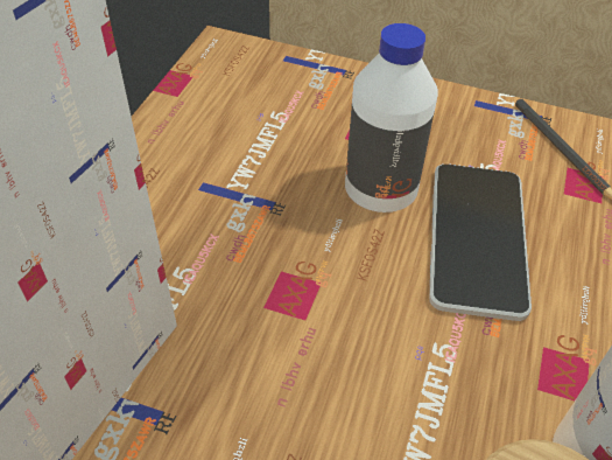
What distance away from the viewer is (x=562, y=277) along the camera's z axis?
0.495 meters

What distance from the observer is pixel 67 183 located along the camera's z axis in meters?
0.304

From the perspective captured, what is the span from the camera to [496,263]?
49.2cm

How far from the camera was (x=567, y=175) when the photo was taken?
0.568m

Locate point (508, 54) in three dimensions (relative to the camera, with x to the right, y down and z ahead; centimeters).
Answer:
(25.0, -21.6, 82.8)

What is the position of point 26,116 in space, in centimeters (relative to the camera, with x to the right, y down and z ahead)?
(-10.7, -4.4, 26.7)

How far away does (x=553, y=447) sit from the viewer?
10.81 inches

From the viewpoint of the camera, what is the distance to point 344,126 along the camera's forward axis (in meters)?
0.604

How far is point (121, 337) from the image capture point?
0.398 meters

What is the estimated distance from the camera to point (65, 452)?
38.9 centimetres

